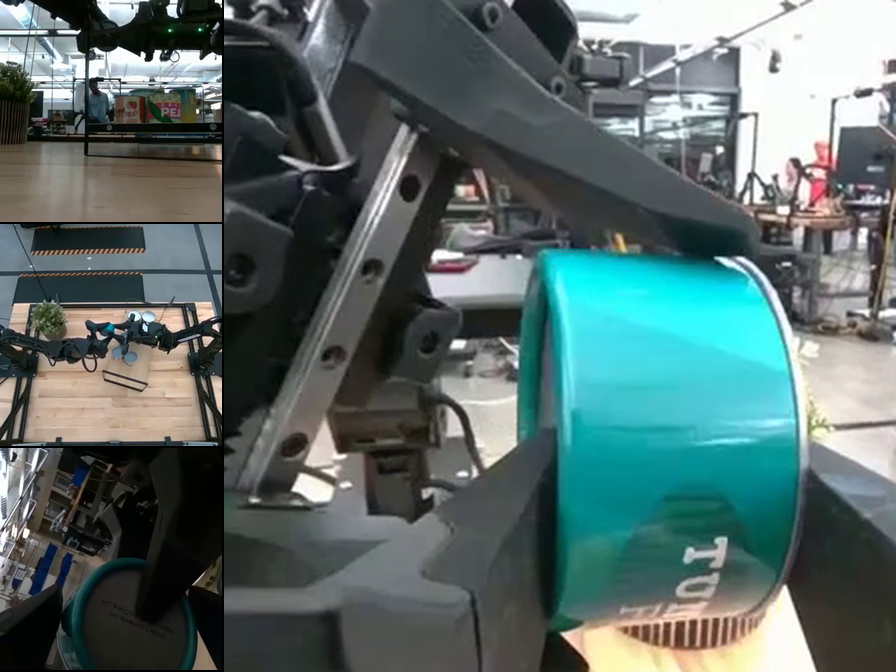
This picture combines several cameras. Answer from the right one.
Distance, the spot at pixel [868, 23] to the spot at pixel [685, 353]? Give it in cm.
Straight line: 558.2cm.
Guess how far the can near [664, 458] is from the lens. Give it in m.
It's about 0.085m away.
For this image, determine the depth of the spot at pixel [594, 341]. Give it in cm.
Estimated at 8.9cm.
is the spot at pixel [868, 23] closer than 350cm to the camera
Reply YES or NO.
NO.
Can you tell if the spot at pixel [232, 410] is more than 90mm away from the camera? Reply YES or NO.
YES.
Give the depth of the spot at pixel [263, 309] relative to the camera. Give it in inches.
It's roughly 5.2in from the lens.
